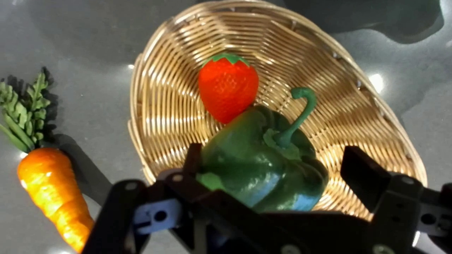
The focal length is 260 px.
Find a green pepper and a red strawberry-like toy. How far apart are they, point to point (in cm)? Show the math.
Green pepper: pixel (261, 165), depth ≈ 14.1 cm
Red strawberry-like toy: pixel (228, 78), depth ≈ 18.2 cm
Gap in the image plane ≈ 5.8 cm
Depth gap = 18.2 - 14.1 = 4.1 cm
Distance = √(gap in the image plane² + depth gap²) = √(5.8² + 4.1²) = 7.1 cm
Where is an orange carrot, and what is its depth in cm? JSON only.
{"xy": [44, 169], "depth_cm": 21.9}
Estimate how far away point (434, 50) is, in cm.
20.4
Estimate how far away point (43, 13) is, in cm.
22.9
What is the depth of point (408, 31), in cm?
20.3
